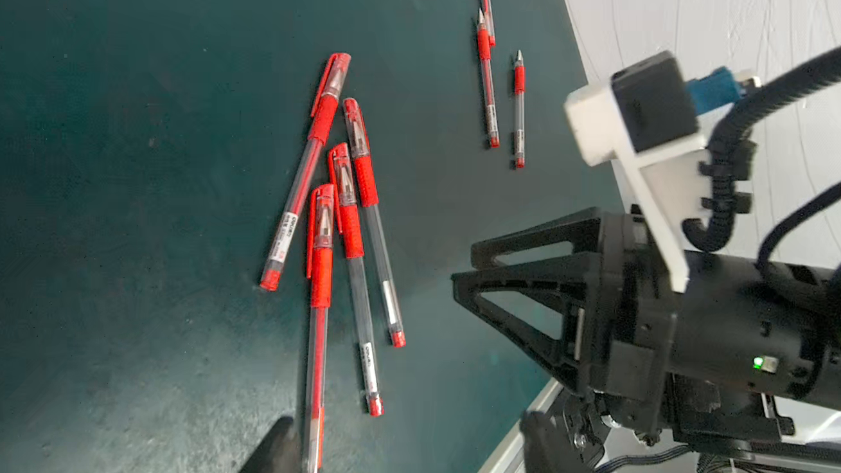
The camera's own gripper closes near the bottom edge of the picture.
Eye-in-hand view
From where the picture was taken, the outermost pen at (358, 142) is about 267 millimetres away.
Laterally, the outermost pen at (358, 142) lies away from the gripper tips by 32 millimetres to the left.
